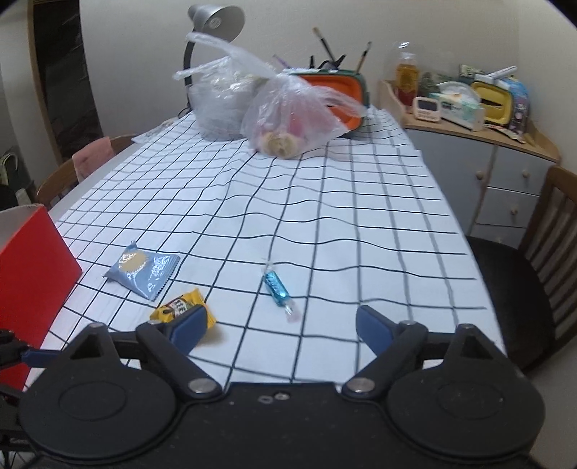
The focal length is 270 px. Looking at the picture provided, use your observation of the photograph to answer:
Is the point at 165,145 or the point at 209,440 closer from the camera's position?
the point at 209,440

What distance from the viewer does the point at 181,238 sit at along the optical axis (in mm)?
320

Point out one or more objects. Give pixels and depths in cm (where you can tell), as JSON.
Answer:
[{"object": "wooden chair", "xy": [541, 260]}, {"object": "teal candy", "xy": [277, 288], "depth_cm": 23.6}, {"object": "orange tub", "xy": [335, 86]}, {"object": "desk lamp", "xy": [213, 21], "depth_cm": 49.4}, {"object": "sideboard", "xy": [479, 154], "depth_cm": 56.0}, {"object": "yellow packet", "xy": [180, 310]}]

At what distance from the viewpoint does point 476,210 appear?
2.198 feet

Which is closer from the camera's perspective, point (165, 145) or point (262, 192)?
point (262, 192)

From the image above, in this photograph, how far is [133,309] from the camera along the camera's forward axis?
0.782 feet

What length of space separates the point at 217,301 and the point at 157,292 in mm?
70

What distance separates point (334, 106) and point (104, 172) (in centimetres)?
56.5

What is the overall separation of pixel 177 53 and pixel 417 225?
103.0 cm

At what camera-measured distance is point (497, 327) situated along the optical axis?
0.601 ft

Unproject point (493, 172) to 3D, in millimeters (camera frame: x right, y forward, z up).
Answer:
(604, 577, 209)

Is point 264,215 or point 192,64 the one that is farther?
point 192,64

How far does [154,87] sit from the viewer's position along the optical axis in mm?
874

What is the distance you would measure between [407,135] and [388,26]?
0.46 metres

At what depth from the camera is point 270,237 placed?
30.4 cm

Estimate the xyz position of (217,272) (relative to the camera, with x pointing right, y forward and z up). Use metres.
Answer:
(-0.068, 0.271, -0.028)

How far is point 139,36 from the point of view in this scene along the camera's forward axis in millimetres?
724

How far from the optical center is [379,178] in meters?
0.40
